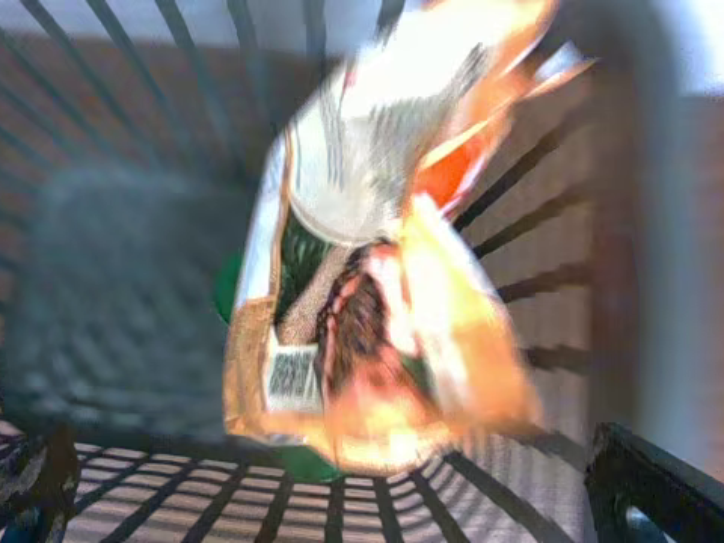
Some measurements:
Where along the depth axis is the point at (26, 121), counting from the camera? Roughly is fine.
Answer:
Approx. 35 cm
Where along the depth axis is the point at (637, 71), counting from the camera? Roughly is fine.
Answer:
Approx. 18 cm
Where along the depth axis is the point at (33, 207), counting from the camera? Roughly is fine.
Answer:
Approx. 41 cm
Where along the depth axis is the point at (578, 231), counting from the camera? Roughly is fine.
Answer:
Approx. 20 cm
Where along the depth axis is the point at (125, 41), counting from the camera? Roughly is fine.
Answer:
Approx. 27 cm
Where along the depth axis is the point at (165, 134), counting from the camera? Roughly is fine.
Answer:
Approx. 37 cm
